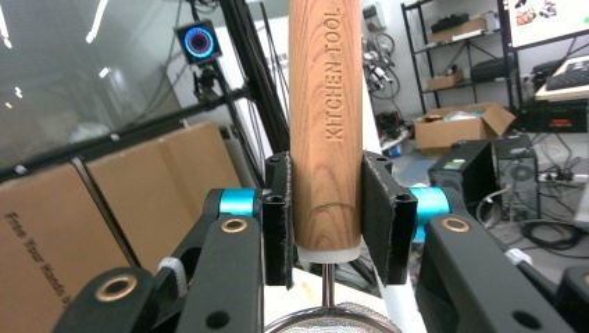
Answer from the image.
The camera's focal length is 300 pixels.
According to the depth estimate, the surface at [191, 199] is 183 centimeters from the camera.
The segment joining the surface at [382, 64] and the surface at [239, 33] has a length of 228 centimeters.
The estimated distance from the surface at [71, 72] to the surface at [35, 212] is 104 centimeters.
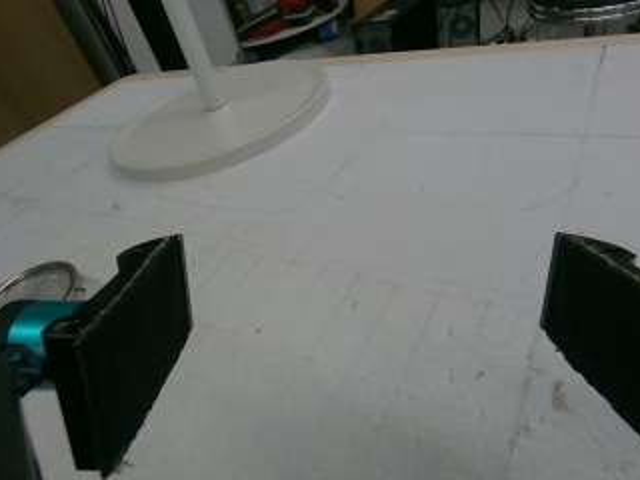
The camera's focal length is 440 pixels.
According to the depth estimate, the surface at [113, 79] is 198 centimeters from the camera.
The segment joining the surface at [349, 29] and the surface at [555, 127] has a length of 287 centimeters.
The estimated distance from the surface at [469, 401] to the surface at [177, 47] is 145 centimeters.
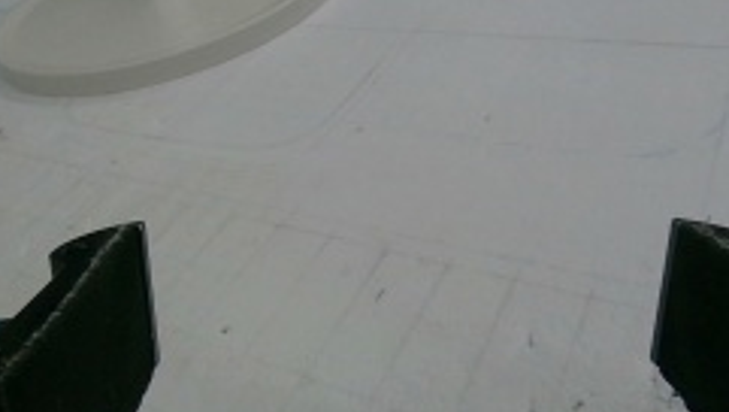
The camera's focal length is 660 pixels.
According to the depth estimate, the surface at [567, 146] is 22 centimeters from the camera.
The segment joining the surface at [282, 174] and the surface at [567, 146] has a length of 10 centimeters.
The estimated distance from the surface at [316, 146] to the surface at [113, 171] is 8 centimeters.
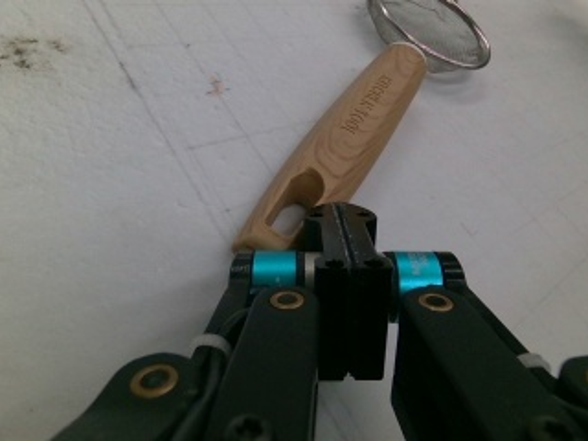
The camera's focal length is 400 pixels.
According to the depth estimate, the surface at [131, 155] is 11 centimeters from the camera.
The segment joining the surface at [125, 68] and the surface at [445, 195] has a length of 12 centimeters.
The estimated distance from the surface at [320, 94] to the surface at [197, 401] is 13 centimeters.
